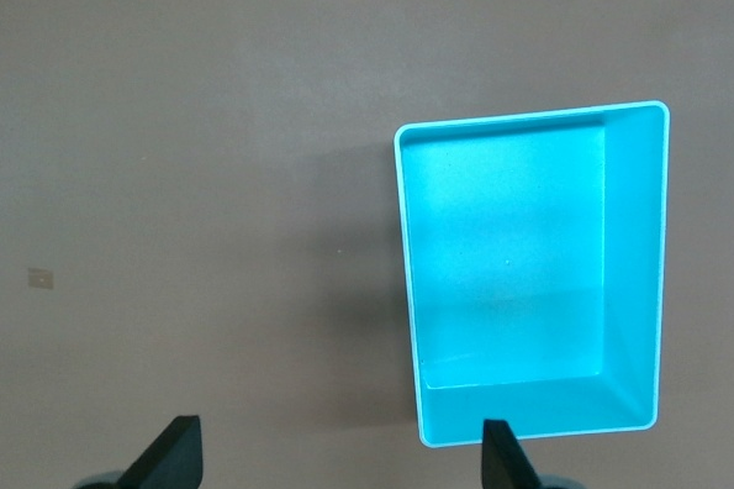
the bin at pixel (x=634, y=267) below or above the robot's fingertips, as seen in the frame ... Above.
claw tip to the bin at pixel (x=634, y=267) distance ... 41.9cm.
